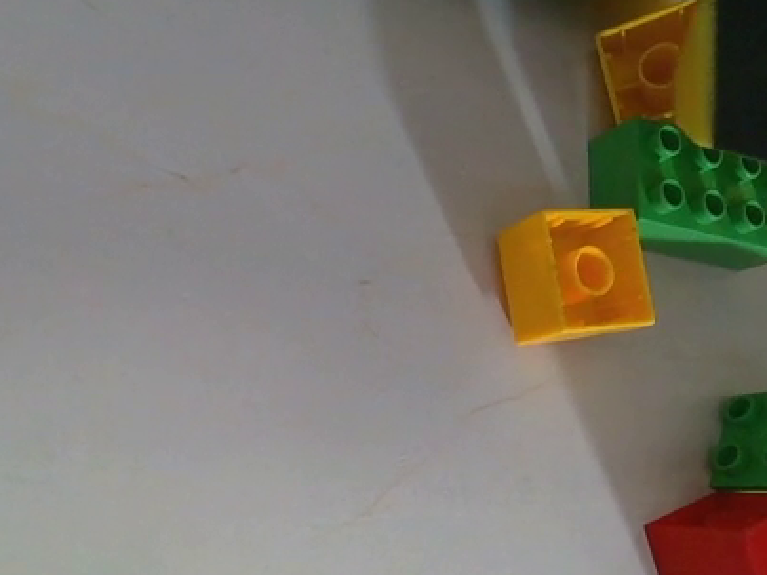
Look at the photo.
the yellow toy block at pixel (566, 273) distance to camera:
19 cm
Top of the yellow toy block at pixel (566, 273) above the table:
2 cm
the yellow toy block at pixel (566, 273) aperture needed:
4 cm
